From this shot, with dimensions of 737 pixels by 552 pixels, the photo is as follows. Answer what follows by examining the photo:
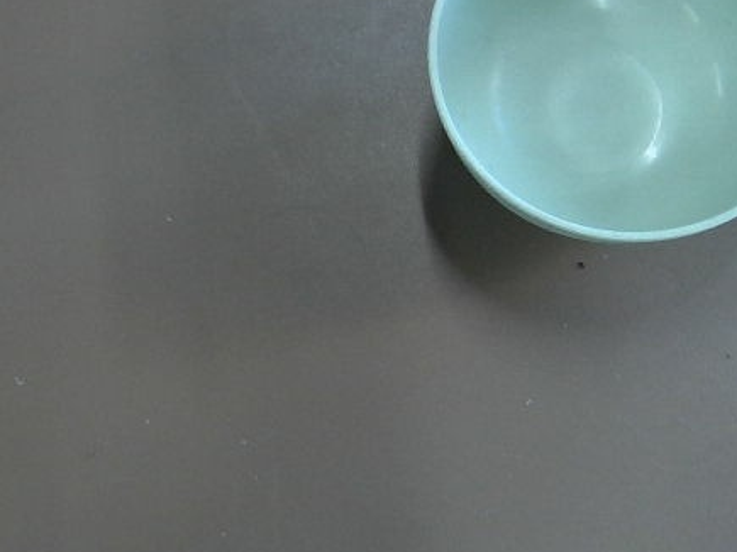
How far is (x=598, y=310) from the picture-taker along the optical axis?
0.313m

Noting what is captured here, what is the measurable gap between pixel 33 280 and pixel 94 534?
0.109m

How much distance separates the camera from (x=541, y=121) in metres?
0.316

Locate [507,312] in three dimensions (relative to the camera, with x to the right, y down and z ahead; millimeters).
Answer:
(55, 15, 315)

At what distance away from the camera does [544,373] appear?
31.0cm

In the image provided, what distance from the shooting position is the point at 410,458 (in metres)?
0.307

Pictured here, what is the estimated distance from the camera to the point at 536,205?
285mm

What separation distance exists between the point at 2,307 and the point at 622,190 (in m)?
0.257

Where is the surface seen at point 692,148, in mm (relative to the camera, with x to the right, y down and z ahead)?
(122, -48, 304)

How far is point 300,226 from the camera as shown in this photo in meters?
0.325

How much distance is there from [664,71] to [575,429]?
0.474ft

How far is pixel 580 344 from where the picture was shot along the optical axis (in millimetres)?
311

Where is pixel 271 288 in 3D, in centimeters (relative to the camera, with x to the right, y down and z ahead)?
(-4.0, 0.5, 32.1)

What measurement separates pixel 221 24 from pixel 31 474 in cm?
20.6

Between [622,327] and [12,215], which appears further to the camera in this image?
[12,215]

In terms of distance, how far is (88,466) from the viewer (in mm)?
313

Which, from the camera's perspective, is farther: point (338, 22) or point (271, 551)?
point (338, 22)

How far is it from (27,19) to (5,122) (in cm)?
4.8

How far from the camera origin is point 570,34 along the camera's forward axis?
12.62 inches

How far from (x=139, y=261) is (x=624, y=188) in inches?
7.76

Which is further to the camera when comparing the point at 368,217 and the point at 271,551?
the point at 368,217
